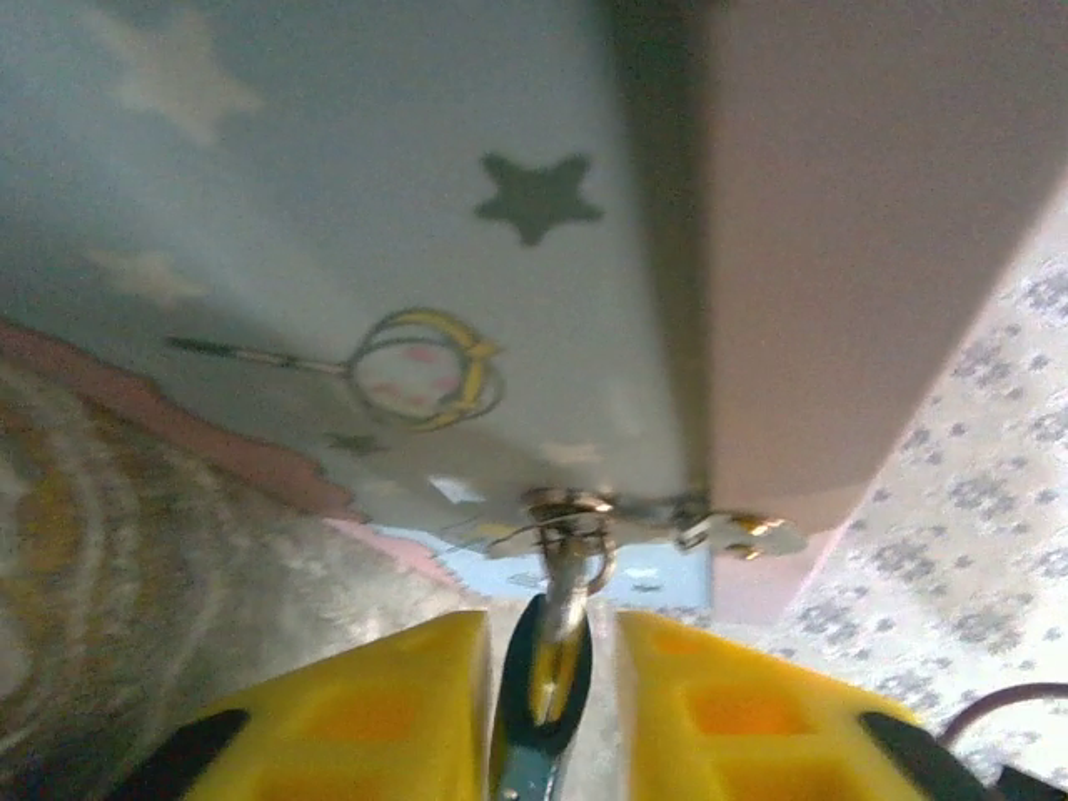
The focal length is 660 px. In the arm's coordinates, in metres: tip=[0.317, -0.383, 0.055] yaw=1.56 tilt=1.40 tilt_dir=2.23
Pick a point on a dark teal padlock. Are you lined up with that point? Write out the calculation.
Dark teal padlock: at (544, 678)
Spot straight below the gripper: (311, 638)
Offset right in the picture ~ -0.007 m (measured in the arm's xy plane; from this camera angle, the point appears right of the landing spot)
Offset up in the picture ~ -0.003 m
Picture right, in the arm's axes = (cos(yaw), sin(yaw)) = (cos(1.56), sin(1.56)) = (0.011, 1.000)
Picture up, in the arm's axes = (-sin(yaw), cos(yaw)) = (-1.000, 0.011)
Move = offset right * picture right + offset up * picture up = -0.007 * (0.011, 1.000) + (-0.003) * (-1.000, 0.011) = (0.003, -0.007) m
Goal = tip + move = (0.317, -0.383) + (0.003, -0.007) = (0.320, -0.390) m
Distance to move = sqrt(0.003**2 + (-0.007)**2) = 0.008 m
Lined up (within 0.02 m)? 0.008 < 0.02, so yes
